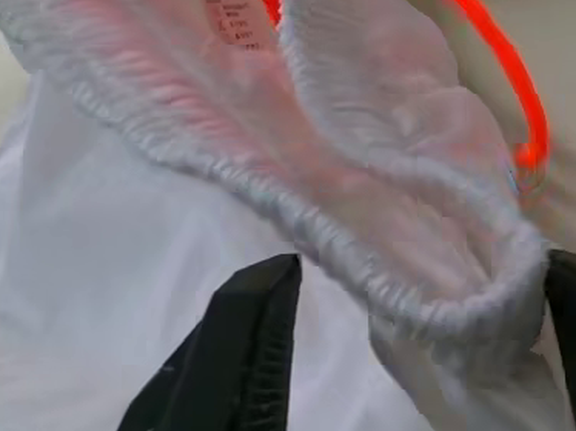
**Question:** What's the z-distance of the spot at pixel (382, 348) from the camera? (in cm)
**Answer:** Around 8.4cm.

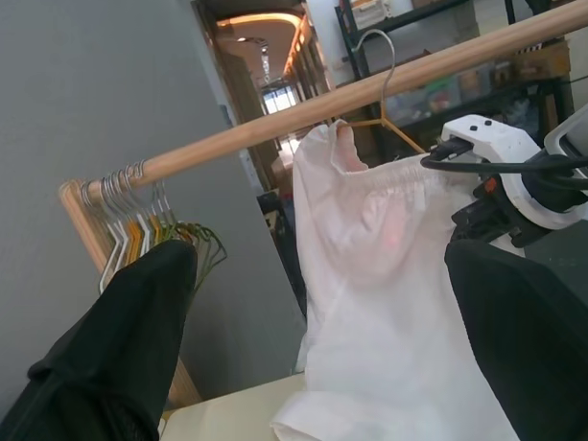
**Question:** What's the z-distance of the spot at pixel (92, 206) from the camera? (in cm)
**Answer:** Around 46.2cm.

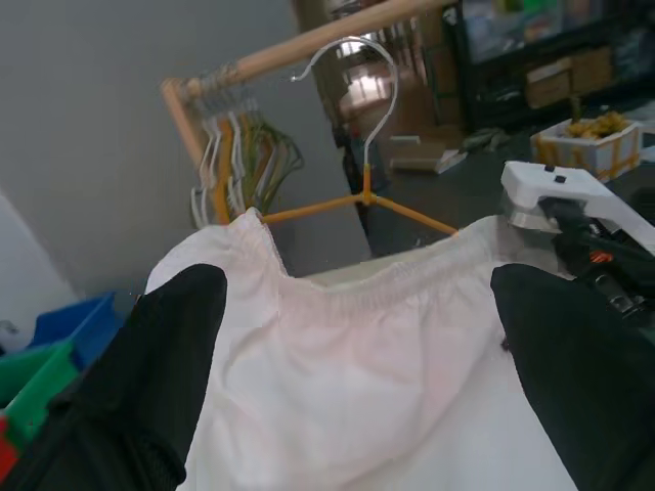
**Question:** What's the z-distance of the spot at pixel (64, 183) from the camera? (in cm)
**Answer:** Around 78.9cm.

